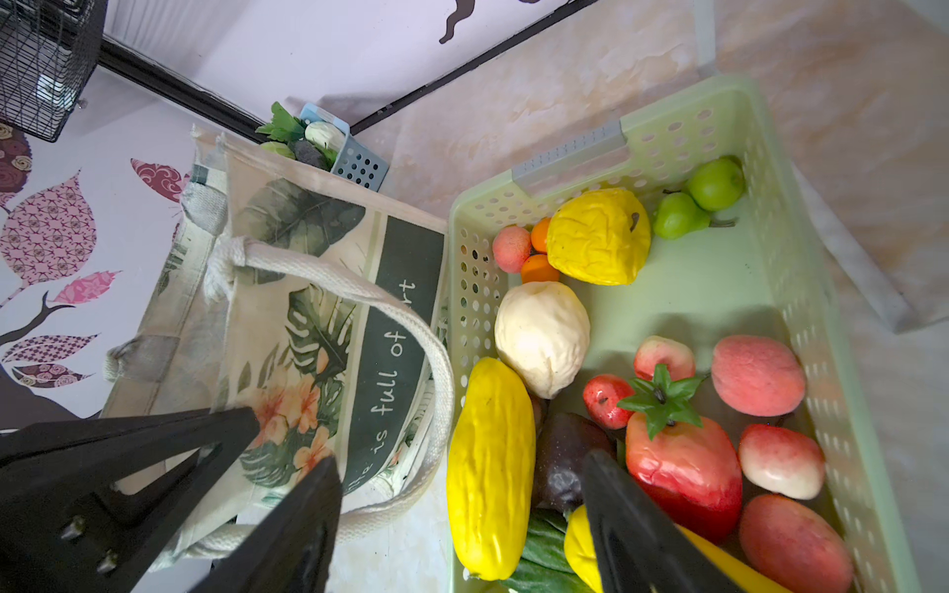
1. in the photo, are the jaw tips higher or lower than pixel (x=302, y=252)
Lower.
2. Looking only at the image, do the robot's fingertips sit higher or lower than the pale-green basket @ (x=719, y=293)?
Lower.
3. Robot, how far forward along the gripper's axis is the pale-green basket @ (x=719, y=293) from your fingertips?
13.3 cm.
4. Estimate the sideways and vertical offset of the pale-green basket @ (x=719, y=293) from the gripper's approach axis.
17.7 cm to the right, then 2.0 cm down.
